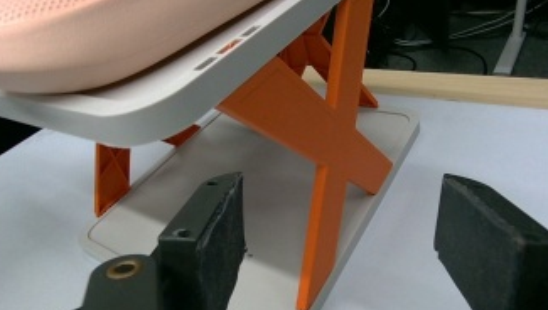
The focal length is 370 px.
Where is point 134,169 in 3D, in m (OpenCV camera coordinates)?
(-0.157, 0.017, 0.429)

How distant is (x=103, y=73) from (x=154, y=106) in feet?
0.108

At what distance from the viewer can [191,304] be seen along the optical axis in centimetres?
7.1

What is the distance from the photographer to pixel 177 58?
0.153m

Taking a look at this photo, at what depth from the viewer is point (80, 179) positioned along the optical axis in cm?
44.5

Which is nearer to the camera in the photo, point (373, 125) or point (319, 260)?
point (319, 260)

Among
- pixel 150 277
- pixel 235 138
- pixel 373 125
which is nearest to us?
pixel 150 277

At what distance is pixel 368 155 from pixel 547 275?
7.52 inches

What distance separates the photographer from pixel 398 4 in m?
1.864

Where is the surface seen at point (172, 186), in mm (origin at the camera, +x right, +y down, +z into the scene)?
(-98, 31, 368)

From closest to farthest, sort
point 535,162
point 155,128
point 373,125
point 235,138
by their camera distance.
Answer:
point 155,128 → point 535,162 → point 373,125 → point 235,138

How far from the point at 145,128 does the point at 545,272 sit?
0.110m

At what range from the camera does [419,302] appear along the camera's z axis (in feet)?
0.714

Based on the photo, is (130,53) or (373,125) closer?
(130,53)

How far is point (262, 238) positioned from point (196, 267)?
0.714ft

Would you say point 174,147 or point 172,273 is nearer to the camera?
point 172,273

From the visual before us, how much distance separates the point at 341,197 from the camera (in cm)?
22.6

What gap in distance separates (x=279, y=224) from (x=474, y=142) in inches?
7.38

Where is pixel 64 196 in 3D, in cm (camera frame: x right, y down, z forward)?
(-23.2, 4.7, 42.6)

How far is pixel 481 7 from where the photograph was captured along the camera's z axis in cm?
201.0

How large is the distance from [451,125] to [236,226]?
30.8 cm

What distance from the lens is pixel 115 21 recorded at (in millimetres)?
131

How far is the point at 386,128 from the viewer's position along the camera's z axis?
344mm
